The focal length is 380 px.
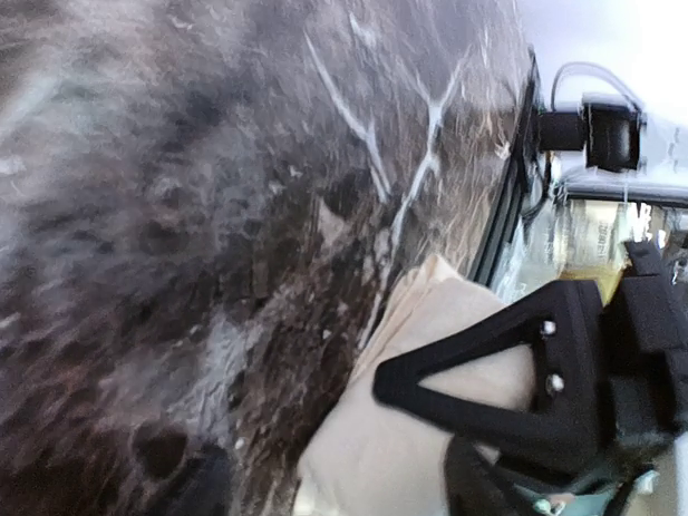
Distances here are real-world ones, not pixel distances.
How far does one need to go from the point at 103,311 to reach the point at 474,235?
23.6 cm

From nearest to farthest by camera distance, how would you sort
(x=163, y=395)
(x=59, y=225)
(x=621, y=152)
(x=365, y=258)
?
(x=59, y=225)
(x=163, y=395)
(x=365, y=258)
(x=621, y=152)

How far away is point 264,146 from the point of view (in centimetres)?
9.9

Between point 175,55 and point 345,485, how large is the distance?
13.7 cm

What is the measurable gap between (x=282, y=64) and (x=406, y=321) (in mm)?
114

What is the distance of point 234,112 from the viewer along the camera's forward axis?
3.53 inches

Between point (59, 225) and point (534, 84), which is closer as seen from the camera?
point (59, 225)

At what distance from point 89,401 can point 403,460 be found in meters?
0.097

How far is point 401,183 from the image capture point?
0.534ft

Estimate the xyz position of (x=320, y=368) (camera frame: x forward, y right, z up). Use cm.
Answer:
(12.8, -0.8, -3.8)

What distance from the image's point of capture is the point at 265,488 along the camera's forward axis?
110 mm

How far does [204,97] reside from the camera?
0.269ft

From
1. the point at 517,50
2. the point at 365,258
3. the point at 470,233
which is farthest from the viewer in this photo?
the point at 517,50

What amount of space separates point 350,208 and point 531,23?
0.592 meters

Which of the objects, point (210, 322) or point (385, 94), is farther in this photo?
point (385, 94)

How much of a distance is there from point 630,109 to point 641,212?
0.393m

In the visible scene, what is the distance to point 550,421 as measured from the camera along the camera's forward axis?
10.0cm

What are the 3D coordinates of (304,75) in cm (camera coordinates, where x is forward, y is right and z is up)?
(10.9, -1.2, 5.6)

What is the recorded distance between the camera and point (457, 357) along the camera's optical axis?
133 mm

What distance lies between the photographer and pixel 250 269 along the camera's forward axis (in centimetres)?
9.9

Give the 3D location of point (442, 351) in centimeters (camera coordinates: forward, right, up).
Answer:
(13.5, 3.6, -3.4)

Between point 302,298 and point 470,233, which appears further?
point 470,233

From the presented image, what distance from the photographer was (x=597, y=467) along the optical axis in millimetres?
86
